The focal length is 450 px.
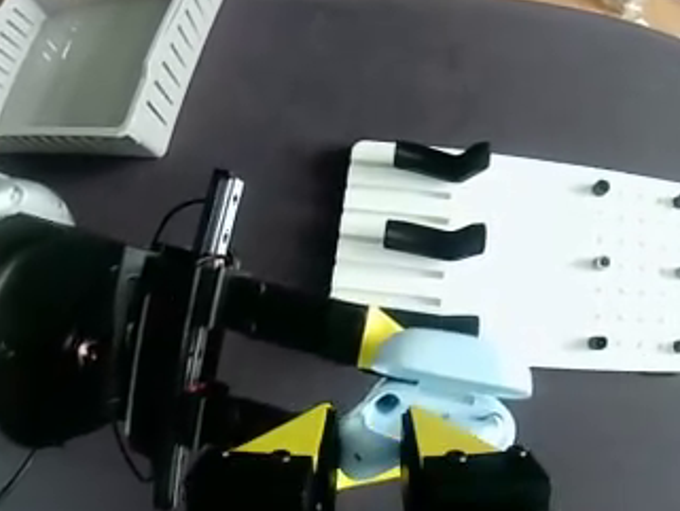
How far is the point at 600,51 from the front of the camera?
340mm

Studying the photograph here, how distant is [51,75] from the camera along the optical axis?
43.8 centimetres

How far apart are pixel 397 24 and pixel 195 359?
1.148 ft

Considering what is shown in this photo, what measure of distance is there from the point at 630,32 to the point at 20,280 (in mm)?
501

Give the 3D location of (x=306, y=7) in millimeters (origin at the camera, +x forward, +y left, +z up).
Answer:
(396, 38, 245)

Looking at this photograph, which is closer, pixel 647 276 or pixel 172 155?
pixel 647 276

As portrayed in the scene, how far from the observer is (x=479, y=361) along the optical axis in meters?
0.118

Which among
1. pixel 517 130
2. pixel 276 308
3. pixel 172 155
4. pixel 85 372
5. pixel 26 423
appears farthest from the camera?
pixel 172 155

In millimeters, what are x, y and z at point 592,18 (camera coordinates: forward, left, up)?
(349, -246, 239)

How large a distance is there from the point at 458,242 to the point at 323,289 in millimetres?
105

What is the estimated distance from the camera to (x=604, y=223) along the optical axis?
303mm

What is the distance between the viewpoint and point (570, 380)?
11.35 inches

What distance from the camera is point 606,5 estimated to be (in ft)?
3.748

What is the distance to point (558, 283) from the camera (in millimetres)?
300

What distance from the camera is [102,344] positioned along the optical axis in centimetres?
12.9

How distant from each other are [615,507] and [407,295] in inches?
9.49

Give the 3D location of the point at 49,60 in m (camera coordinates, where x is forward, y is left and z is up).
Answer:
(0.446, 0.378, 0.244)

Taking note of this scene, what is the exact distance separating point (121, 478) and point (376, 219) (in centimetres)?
30.8

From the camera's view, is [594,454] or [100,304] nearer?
[100,304]

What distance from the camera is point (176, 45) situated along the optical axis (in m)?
0.354

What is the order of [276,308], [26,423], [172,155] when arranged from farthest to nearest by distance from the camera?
[172,155] > [276,308] > [26,423]

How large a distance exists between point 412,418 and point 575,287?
0.243 meters

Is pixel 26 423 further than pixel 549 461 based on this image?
No
